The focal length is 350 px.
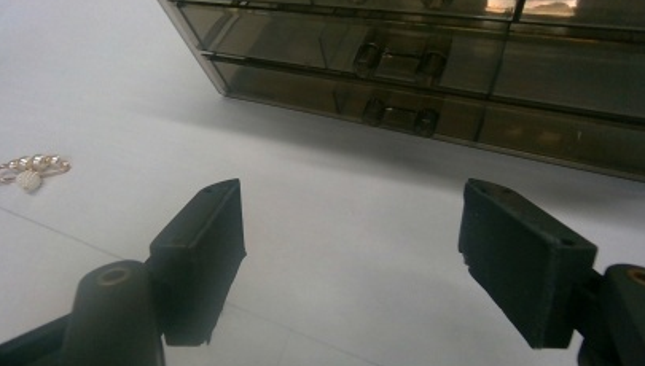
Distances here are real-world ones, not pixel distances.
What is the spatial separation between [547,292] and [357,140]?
0.419ft

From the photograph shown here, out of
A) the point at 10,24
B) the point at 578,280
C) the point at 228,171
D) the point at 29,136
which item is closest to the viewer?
the point at 578,280

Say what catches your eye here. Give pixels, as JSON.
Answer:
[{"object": "dark see-through drawer box", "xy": [429, 64]}, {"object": "chain", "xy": [27, 172]}]

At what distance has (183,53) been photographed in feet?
0.825

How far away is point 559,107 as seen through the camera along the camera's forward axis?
5.14 inches

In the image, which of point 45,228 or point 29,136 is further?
point 29,136

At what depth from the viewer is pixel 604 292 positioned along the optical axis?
0.207 ft

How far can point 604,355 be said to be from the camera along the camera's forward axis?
2.42 inches

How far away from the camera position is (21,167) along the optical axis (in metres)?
0.223

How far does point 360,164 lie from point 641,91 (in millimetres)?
109

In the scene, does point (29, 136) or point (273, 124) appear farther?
point (29, 136)

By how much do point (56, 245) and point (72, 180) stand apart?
43 millimetres

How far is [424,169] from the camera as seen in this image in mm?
171

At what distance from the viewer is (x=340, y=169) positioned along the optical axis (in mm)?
180

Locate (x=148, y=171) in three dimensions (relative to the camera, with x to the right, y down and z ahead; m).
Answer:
(-0.104, -0.007, 0.206)

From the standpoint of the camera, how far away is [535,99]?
0.432ft

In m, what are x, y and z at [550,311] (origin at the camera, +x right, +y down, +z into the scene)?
(0.046, 0.026, 0.070)

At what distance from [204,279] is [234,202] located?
0.026 metres
